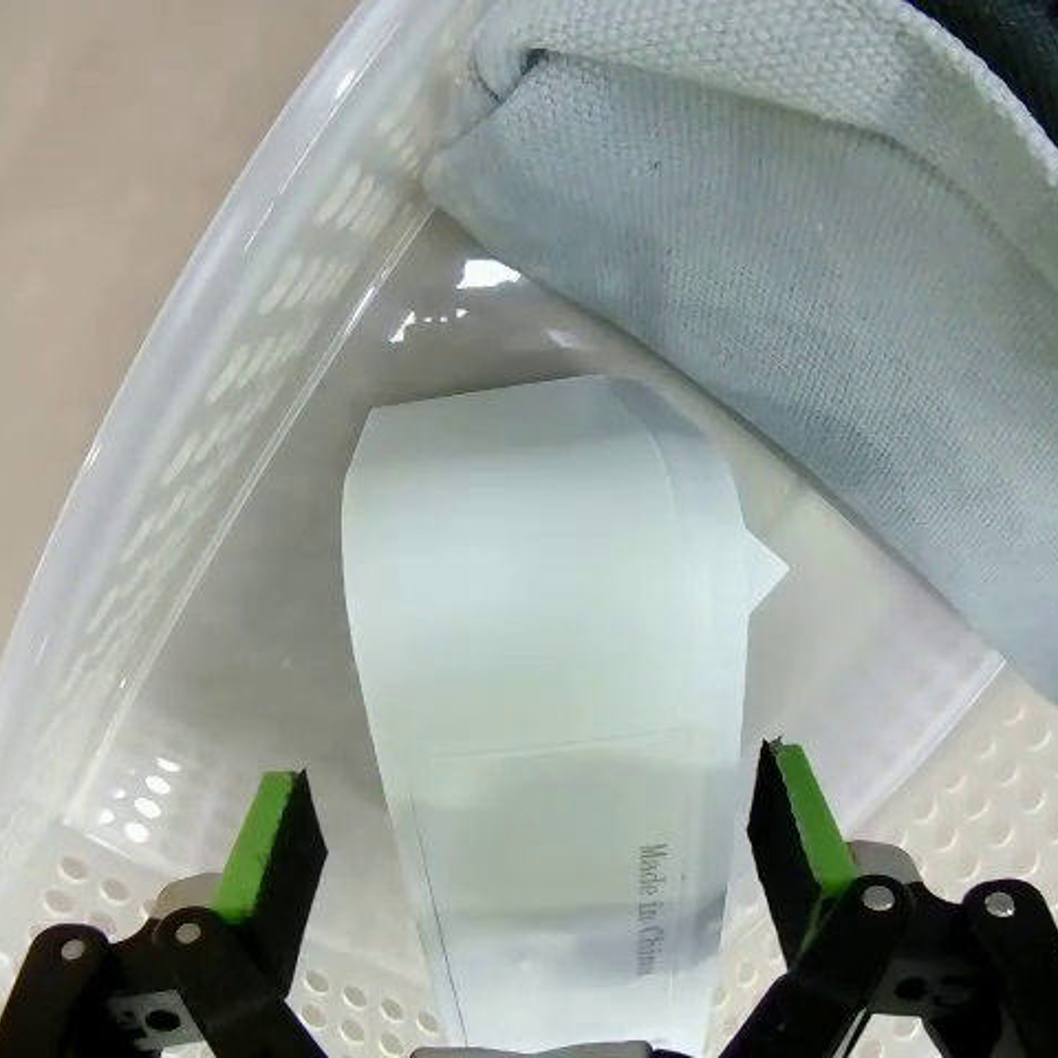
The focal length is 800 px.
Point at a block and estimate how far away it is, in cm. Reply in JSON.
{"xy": [534, 662], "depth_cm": 9.6}
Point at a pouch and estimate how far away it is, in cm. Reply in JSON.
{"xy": [823, 287], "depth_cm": 9.2}
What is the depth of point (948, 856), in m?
0.17
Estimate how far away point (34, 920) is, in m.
0.15
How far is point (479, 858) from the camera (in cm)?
10.7
